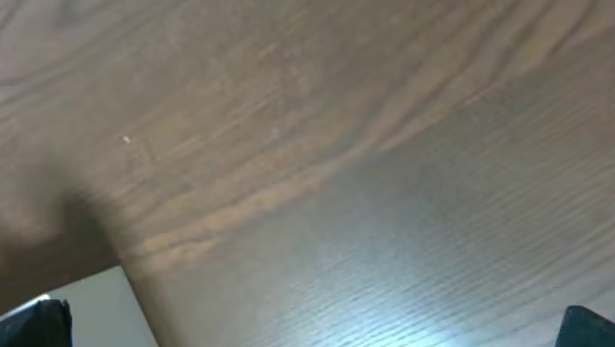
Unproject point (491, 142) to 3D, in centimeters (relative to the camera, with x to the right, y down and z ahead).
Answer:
(13.6, -2.3, 36.6)

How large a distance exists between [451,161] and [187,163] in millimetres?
216

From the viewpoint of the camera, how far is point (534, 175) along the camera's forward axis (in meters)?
0.360

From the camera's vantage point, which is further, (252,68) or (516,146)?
(252,68)

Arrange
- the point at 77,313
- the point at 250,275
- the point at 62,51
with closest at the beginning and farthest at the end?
the point at 77,313 → the point at 250,275 → the point at 62,51

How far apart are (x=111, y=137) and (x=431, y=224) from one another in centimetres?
28.4

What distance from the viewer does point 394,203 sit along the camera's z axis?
1.263ft

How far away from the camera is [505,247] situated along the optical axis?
36.7 cm

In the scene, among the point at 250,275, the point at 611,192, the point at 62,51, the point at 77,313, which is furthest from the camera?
the point at 62,51

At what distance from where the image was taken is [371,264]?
0.391 meters

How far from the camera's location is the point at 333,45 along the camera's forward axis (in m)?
0.390

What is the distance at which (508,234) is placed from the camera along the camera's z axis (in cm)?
36.7

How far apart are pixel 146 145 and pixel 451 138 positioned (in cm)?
25.5

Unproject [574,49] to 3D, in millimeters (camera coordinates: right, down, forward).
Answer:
(190, -88, 350)

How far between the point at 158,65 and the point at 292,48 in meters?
0.119

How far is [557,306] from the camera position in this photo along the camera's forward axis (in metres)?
0.361

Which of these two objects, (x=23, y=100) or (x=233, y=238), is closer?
(x=233, y=238)

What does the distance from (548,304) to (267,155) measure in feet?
0.786

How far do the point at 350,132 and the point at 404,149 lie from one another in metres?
0.044

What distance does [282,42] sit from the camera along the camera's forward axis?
39.9 centimetres

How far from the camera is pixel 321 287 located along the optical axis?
40.2 centimetres

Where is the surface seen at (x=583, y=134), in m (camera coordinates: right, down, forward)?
(0.197, -0.028, 0.351)

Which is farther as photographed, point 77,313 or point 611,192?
point 77,313
